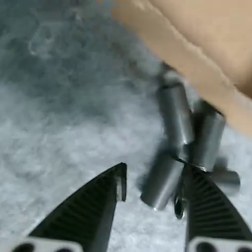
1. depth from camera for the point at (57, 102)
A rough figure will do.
Approximately 6 inches
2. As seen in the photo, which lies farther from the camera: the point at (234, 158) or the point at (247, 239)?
The point at (234, 158)
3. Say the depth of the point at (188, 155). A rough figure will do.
Approximately 6 inches
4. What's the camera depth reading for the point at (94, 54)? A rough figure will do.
Approximately 6 inches
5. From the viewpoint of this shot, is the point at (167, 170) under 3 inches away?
No
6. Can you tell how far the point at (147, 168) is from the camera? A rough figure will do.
Approximately 6 inches
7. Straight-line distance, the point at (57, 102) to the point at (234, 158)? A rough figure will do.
Approximately 5 inches
